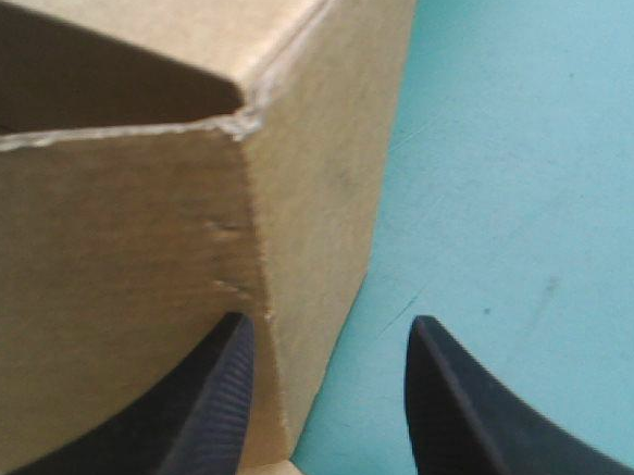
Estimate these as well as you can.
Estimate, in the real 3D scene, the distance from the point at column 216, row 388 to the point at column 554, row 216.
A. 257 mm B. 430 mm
A. 257 mm

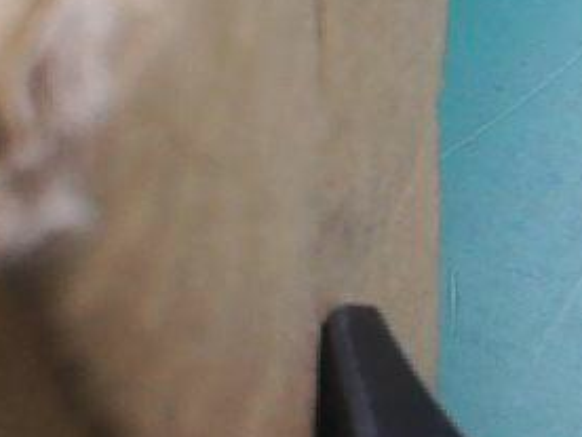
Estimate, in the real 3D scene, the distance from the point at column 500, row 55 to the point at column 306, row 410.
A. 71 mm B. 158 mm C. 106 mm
B. 158 mm

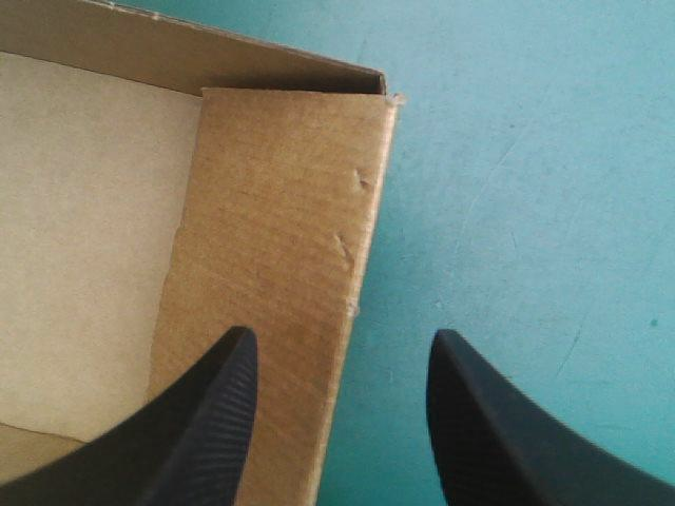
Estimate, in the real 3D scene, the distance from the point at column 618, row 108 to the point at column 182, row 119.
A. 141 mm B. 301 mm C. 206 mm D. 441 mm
C. 206 mm

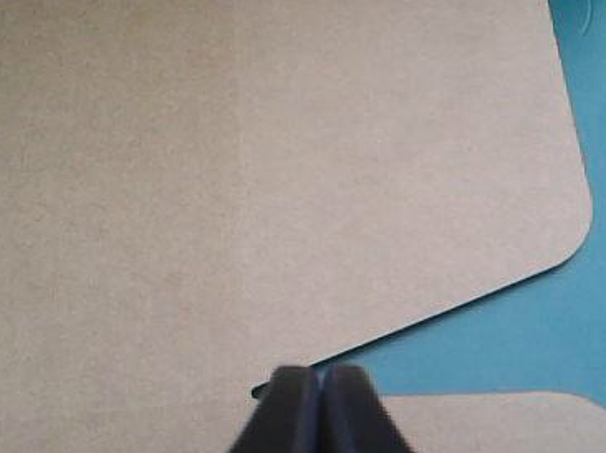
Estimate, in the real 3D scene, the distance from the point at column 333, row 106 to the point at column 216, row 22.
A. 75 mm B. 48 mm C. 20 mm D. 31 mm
B. 48 mm

